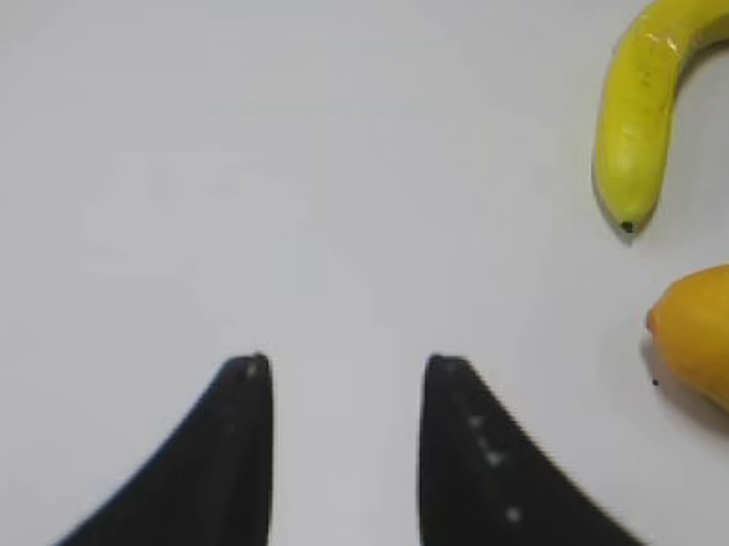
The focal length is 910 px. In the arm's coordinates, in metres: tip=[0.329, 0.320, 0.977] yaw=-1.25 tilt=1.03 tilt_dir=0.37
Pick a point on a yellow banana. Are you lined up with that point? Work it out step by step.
Yellow banana: pixel (659, 84)
Where the gripper would land if lowered vertically: below the picture
Error right in the picture ≈ 0.126 m
Error up in the picture ≈ 0.231 m
Picture right, in the arm's axes = (cos(yaw), sin(yaw)) = (cos(-1.25), sin(-1.25)) = (0.315, -0.949)
Picture up, in the arm's axes = (-sin(yaw), cos(yaw)) = (0.949, 0.315)
Move = error right × picture right + error up × picture up = 0.126 × (0.315, -0.949) + 0.231 × (0.949, 0.315) = (0.259, -0.047) m
Target = tip + move = (0.329, 0.320) + (0.259, -0.047) = (0.588, 0.273) m
Distance to move = √(0.259² + (-0.047)²) = 0.263 m
Lined up (within 0.02 m)? 0.263 ≥ 0.02, so no
